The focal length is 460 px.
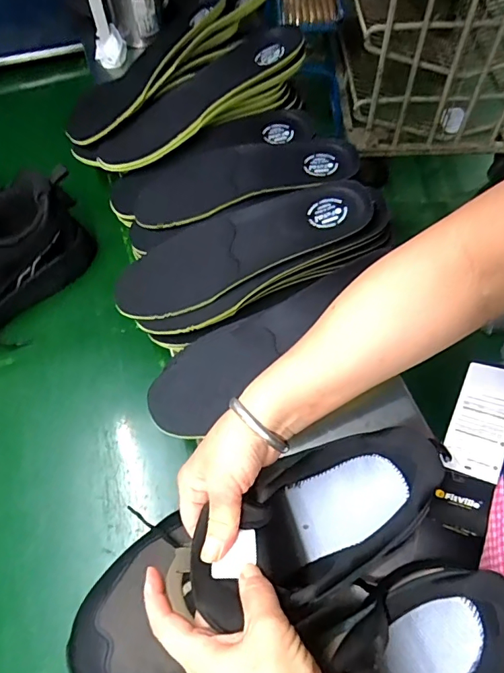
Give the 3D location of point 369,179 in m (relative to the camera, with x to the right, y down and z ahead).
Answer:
(0.462, -0.613, 1.797)

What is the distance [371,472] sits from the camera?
420 mm

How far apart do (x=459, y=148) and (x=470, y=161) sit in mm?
99

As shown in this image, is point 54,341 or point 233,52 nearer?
point 54,341

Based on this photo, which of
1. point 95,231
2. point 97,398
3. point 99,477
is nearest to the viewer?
point 99,477

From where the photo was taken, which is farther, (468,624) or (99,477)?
(99,477)

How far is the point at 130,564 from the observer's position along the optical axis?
1.195ft

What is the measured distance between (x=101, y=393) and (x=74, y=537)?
0.526 ft

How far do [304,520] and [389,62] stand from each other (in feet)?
5.065

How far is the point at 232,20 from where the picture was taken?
0.710 metres

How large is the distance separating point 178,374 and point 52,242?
272 millimetres

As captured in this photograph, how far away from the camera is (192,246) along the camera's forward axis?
1.739 ft

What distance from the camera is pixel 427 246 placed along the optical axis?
29.1 centimetres

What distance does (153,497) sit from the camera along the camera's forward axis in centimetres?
47.1

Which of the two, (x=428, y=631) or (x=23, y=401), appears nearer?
(x=428, y=631)

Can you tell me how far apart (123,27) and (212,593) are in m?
1.042

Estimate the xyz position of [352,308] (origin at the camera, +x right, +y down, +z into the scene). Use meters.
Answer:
(0.067, -0.019, 0.304)

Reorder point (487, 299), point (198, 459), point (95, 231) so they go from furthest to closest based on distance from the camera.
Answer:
1. point (95, 231)
2. point (198, 459)
3. point (487, 299)

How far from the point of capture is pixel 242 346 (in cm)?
45.3

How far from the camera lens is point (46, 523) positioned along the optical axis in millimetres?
470

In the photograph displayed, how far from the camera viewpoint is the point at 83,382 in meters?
0.553

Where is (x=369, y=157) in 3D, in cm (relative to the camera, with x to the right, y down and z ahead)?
(43.5, -65.9, 169.4)

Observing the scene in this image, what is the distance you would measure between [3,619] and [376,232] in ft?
1.715
